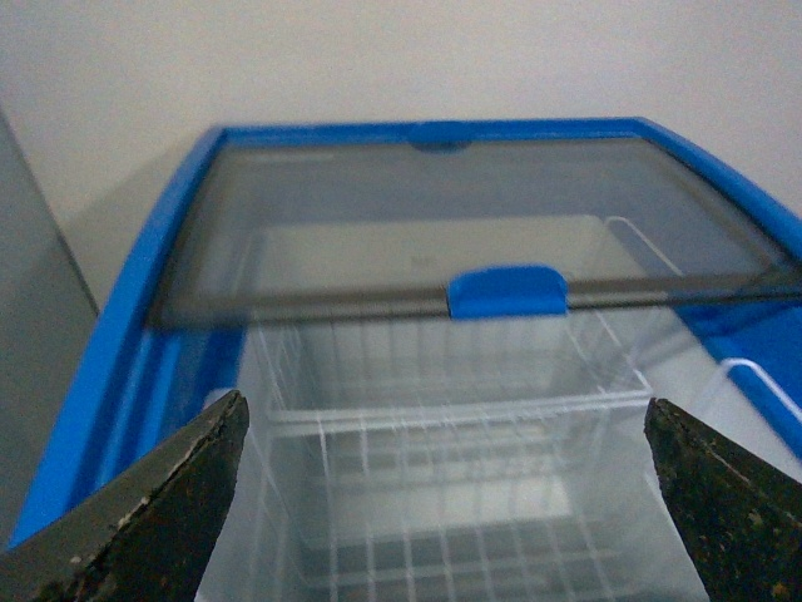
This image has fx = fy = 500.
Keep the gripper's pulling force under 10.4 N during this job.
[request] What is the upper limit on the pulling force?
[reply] 10.4 N
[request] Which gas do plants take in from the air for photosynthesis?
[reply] Carbon dioxide
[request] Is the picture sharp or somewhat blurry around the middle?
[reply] Somewhat blurry
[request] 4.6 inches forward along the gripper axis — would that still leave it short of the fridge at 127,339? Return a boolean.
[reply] True
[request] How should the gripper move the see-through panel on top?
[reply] Slide it gently by its handle
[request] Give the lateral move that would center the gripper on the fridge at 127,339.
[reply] Left: 6.9 inches
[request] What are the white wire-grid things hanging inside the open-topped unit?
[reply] Wire baskets
